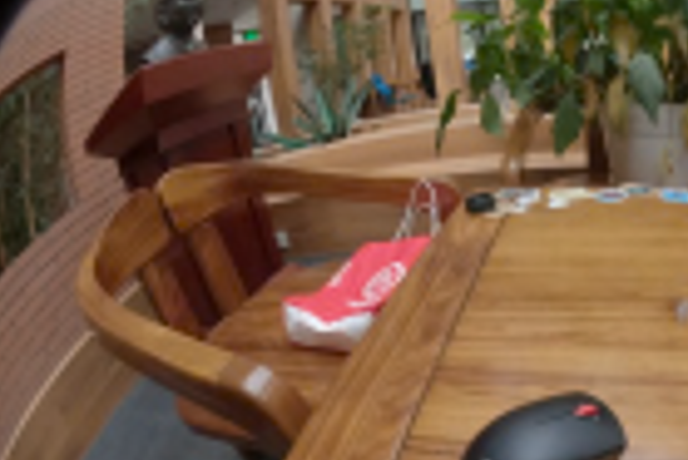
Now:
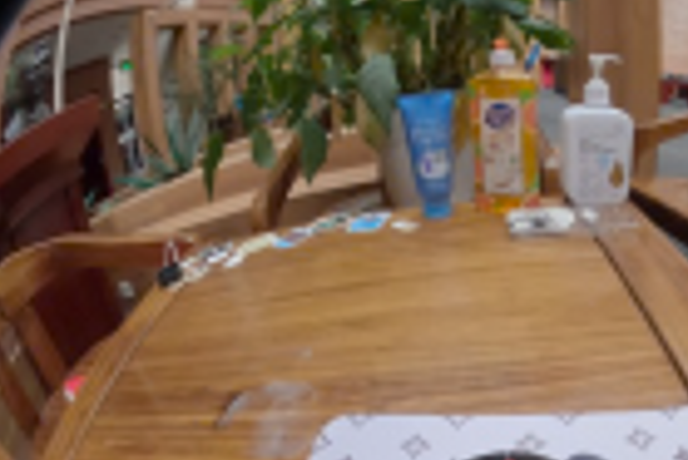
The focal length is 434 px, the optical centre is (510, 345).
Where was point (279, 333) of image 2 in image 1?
[678, 263]
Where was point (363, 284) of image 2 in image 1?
out of view
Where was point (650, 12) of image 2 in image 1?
out of view
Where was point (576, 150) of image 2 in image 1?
out of view
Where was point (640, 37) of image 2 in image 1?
out of view
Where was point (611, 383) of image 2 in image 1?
out of view
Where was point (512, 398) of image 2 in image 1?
out of view
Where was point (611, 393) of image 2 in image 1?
out of view
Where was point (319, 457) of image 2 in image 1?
out of view
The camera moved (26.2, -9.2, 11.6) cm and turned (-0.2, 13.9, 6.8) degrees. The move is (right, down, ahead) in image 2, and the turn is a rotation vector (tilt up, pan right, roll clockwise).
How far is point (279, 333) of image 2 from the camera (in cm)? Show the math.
Same point in image 1: (678, 263)
Lens distortion: too large to triangulate
Depth by eye ≈ 34.4 cm
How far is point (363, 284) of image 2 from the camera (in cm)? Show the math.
Same point in image 1: out of view, so can't triangulate
Depth by eye ≈ 40.3 cm
